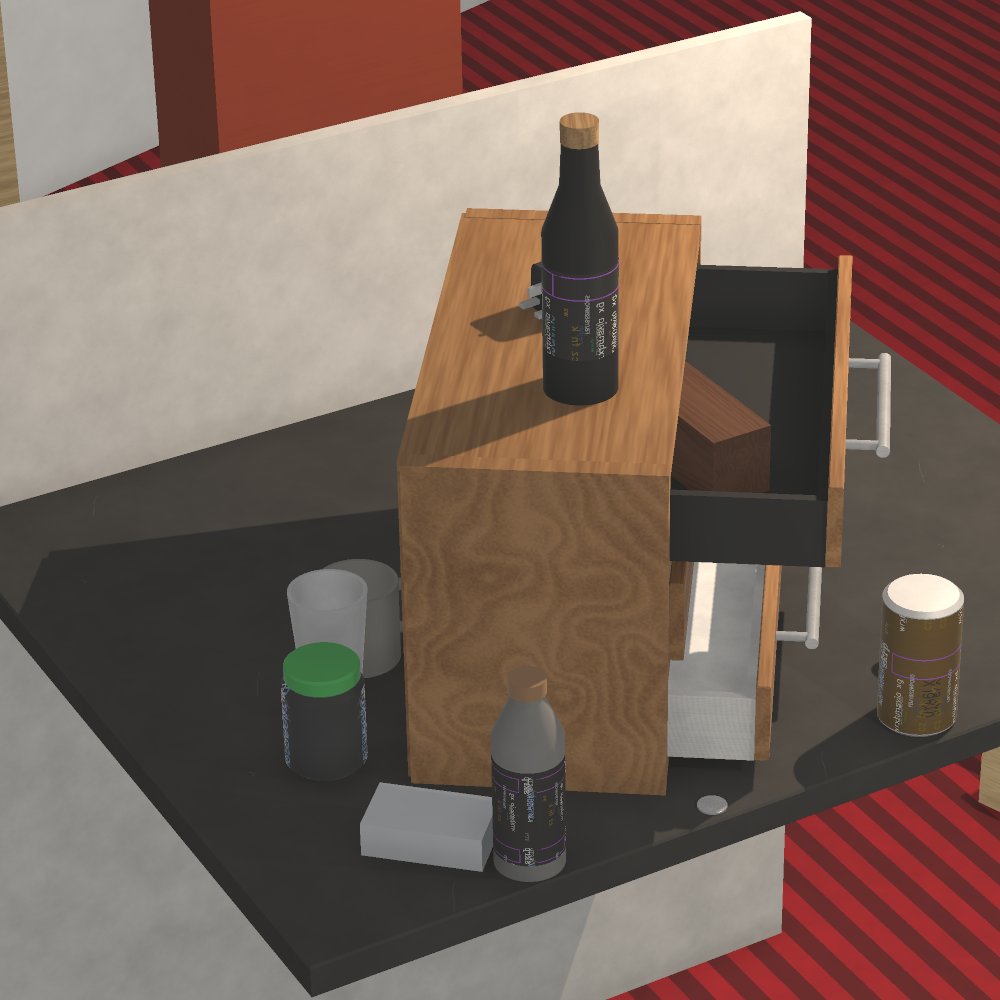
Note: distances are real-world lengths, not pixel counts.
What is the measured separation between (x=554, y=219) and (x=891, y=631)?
447mm

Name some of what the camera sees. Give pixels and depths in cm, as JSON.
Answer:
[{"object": "can", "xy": [920, 655], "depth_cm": 272.5}, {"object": "block", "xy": [428, 827], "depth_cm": 262.4}]

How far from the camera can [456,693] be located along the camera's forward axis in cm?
267.7

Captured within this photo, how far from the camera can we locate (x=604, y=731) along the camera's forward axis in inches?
105.53

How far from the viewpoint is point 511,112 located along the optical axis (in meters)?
3.206

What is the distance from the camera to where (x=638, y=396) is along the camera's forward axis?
2663 millimetres

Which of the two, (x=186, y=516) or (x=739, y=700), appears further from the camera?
(x=186, y=516)

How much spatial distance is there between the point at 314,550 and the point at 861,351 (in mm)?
639

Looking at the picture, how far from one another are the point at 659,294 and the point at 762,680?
1.147 ft

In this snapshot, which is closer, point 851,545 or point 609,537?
point 609,537

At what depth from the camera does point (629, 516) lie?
257.6 cm

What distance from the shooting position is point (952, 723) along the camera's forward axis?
2.776 m

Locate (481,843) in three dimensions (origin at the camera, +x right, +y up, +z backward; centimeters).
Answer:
(-1.4, -26.6, -260.9)

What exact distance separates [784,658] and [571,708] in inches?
10.87

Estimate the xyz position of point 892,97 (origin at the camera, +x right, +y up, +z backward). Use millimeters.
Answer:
(693, 711, -5954)

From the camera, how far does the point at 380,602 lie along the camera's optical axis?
282.8 cm

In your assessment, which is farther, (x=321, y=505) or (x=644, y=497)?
(x=321, y=505)

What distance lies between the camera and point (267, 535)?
306.2 cm
